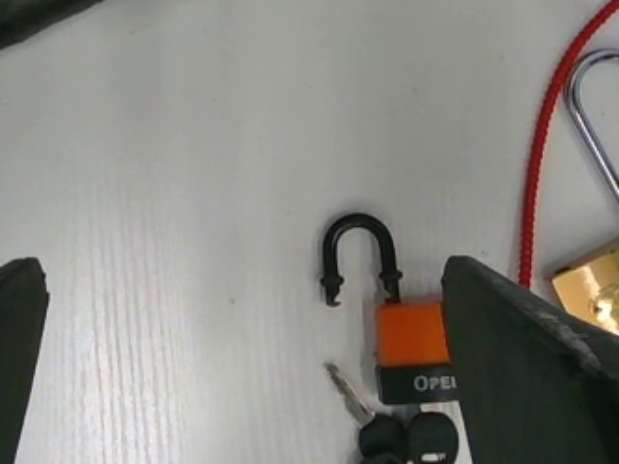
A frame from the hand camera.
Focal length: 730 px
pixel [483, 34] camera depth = 34.1 cm
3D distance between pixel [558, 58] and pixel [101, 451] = 27.6 cm
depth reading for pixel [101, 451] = 32.7 cm
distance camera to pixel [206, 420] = 33.0 cm
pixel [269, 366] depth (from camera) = 33.2 cm
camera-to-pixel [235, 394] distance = 33.1 cm
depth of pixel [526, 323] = 10.9 cm
